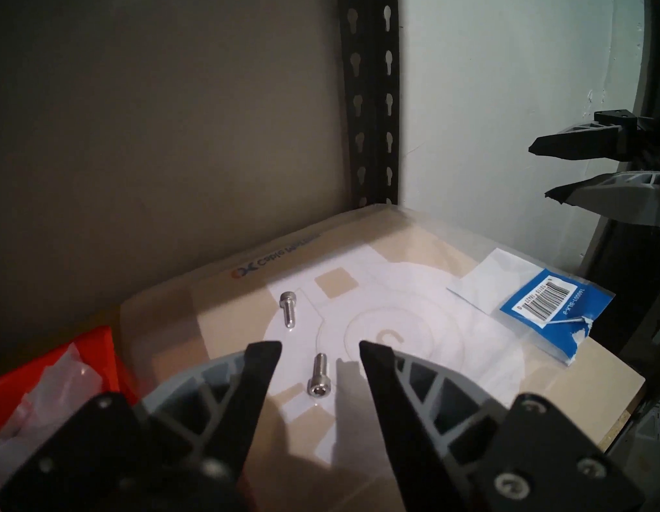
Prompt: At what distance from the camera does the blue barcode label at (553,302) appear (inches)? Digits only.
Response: 6.4

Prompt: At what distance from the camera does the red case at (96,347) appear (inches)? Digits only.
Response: 5.5

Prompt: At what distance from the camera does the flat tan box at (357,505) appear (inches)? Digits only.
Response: 4.1

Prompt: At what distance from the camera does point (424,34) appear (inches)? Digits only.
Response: 12.6

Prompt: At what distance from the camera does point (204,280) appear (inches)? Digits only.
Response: 8.8

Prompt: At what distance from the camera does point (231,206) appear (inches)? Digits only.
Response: 12.1

